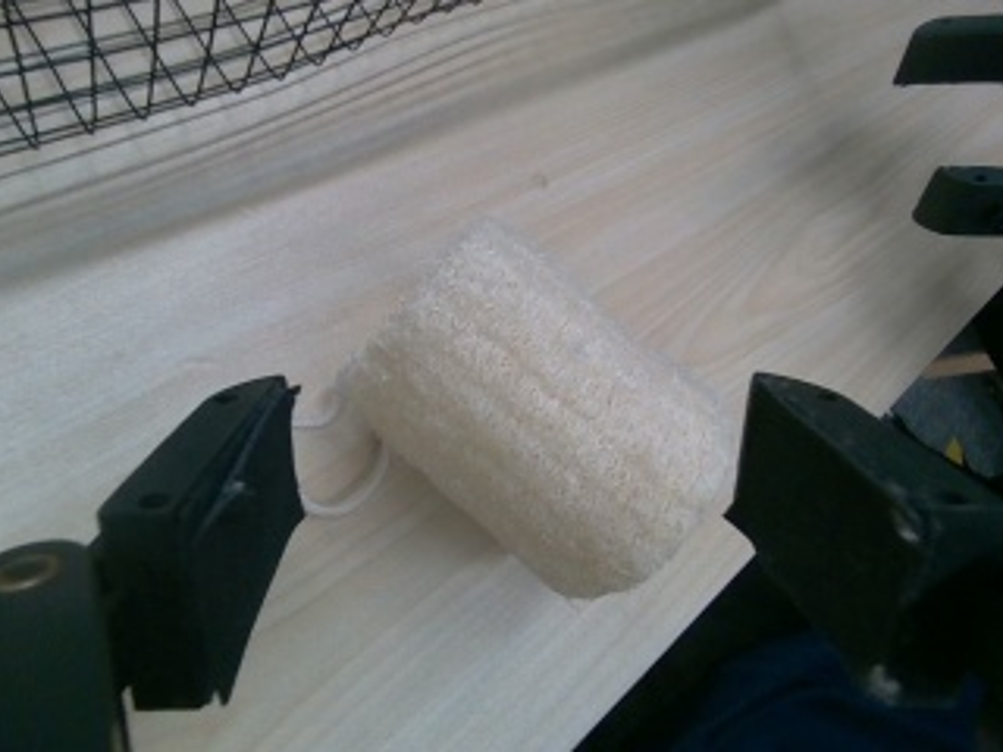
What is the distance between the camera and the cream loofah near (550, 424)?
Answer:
0.144 m.
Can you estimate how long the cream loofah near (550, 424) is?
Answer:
0.078 m.
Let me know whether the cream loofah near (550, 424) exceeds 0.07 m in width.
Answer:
Nope.
